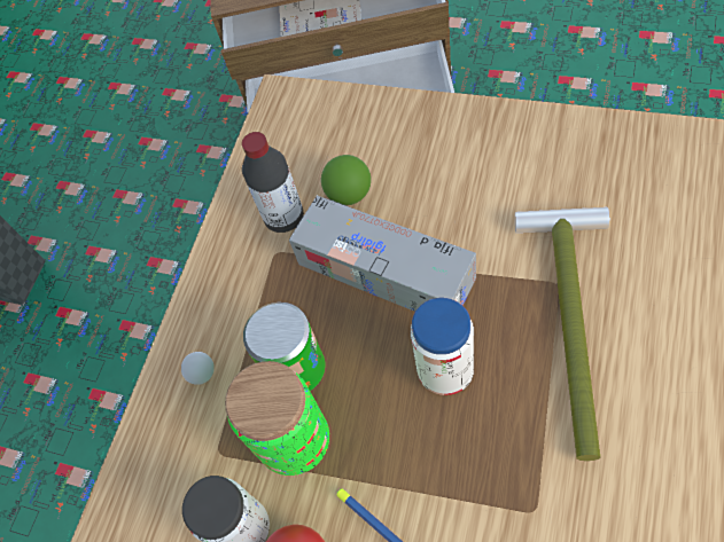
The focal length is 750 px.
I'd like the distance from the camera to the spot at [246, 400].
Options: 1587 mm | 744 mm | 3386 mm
744 mm
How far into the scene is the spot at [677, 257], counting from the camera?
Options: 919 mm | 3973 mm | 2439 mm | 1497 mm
919 mm
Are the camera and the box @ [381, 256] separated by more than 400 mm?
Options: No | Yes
Yes
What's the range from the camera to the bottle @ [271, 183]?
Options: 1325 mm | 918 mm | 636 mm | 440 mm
918 mm
